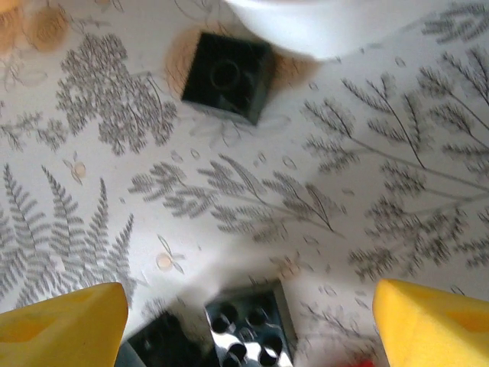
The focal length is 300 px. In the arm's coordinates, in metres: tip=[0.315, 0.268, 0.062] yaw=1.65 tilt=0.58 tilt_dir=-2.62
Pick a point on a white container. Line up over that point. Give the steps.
White container: pixel (319, 30)
Going straight down, the gripper lands at: (277, 267)
Offset right in the picture ~ 0.024 m
Offset up in the picture ~ 0.085 m
Picture right, in the arm's axes = (cos(yaw), sin(yaw)) = (cos(1.65), sin(1.65)) = (-0.079, 0.997)
Picture up, in the arm's axes = (-sin(yaw), cos(yaw)) = (-0.997, -0.079)
Move = offset right * picture right + offset up * picture up = 0.024 * (-0.079, 0.997) + 0.085 * (-0.997, -0.079) = (-0.087, 0.017) m
New position = tip + move = (0.315, 0.268) + (-0.087, 0.017) = (0.228, 0.285) m
Length of the move = sqrt((-0.087)**2 + 0.017**2) = 0.089 m
Lined up before moving (within 0.02 m)? 0.089 >= 0.02, so no
